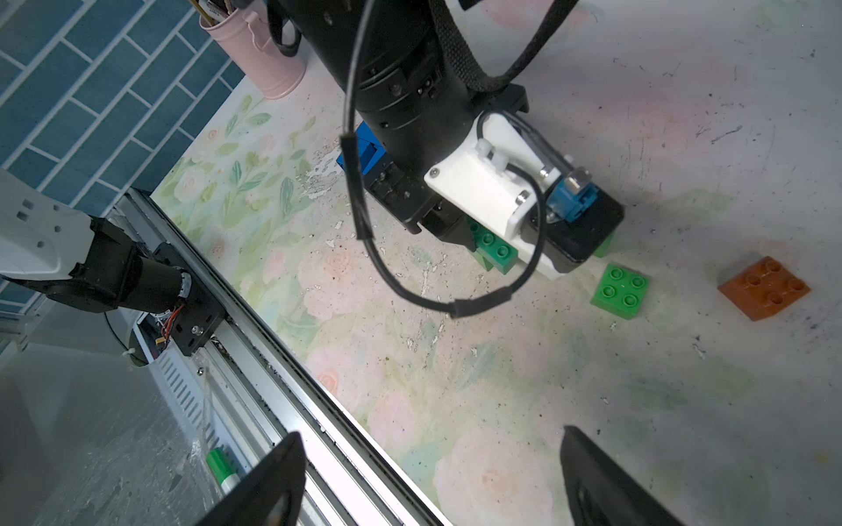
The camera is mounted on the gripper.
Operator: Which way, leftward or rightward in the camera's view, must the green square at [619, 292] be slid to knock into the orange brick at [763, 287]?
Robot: rightward
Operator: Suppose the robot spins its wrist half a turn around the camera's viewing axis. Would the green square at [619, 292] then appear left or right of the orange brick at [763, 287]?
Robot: right
